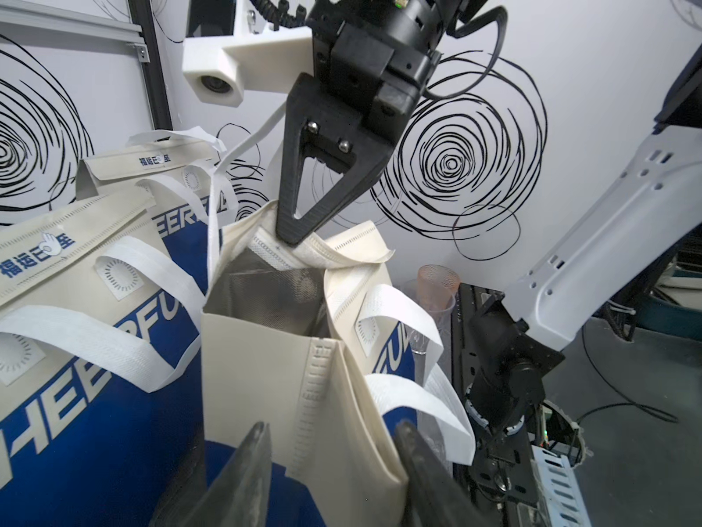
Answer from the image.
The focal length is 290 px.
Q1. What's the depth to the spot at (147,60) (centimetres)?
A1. The camera is 61.9 cm from the spot at (147,60).

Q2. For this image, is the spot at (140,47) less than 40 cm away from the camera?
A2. no

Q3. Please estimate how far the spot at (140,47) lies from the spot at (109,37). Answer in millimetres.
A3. 77 mm

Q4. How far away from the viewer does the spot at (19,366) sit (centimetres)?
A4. The camera is 15.8 cm from the spot at (19,366).

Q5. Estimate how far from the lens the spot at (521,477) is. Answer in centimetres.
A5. I'd say 33.8 cm.

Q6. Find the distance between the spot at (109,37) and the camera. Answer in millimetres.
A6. Around 532 mm.

